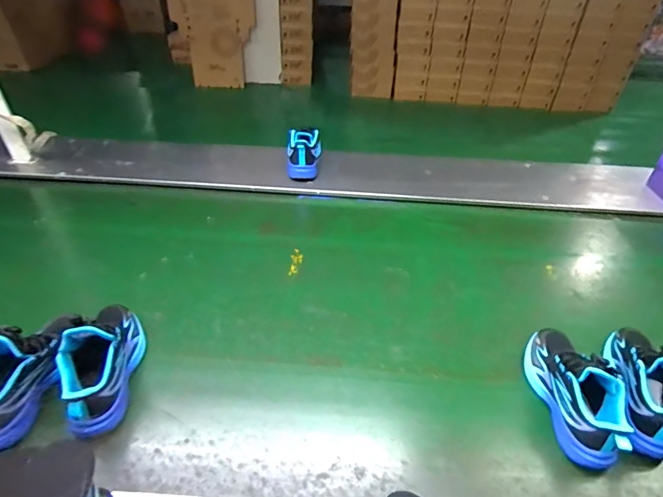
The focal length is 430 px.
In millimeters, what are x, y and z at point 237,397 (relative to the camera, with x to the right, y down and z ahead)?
(-161, 255, 746)

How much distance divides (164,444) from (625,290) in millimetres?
1010

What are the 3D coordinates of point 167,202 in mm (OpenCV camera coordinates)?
(-426, -119, 1131)

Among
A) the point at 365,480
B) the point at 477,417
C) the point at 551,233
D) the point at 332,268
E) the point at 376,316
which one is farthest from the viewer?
the point at 551,233

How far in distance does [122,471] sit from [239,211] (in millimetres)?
662

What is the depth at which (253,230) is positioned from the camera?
43.35 inches

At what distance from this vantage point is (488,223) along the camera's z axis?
115.8 cm

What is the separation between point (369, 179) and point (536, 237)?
1.546ft

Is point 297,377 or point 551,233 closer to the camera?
point 297,377

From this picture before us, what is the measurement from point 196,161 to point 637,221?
1.24 metres

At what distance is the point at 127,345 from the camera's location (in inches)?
29.53

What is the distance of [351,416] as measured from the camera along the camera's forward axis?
732 millimetres

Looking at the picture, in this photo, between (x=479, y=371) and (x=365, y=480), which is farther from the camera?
(x=479, y=371)

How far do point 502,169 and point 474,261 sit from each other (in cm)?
38.7

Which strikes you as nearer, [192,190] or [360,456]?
[360,456]

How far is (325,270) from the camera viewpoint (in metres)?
0.99

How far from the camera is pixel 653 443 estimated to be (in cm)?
66.6

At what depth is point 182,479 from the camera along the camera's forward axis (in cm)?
64.4

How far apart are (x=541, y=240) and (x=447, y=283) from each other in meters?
0.32

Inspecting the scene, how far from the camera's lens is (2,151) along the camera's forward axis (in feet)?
3.84

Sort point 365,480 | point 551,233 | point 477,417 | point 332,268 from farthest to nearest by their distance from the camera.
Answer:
point 551,233, point 332,268, point 477,417, point 365,480

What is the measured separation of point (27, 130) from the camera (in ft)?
3.83

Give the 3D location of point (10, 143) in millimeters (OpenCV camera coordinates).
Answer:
(-879, -288, 1191)
